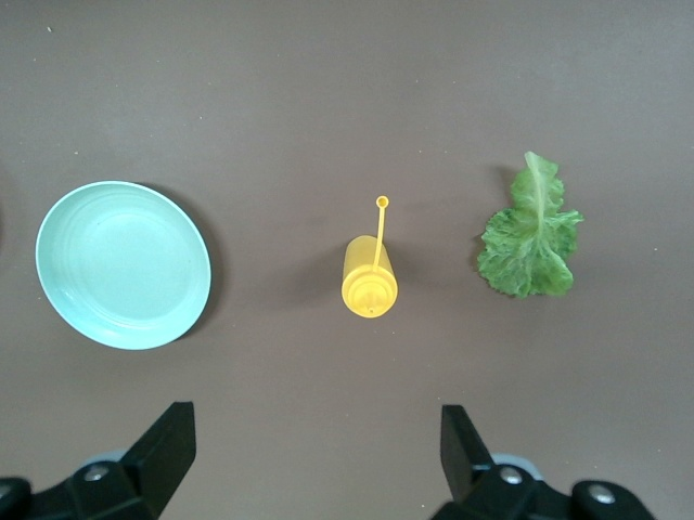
the mint-green plate - width = 20 cm
the leaf z-depth = 47 cm
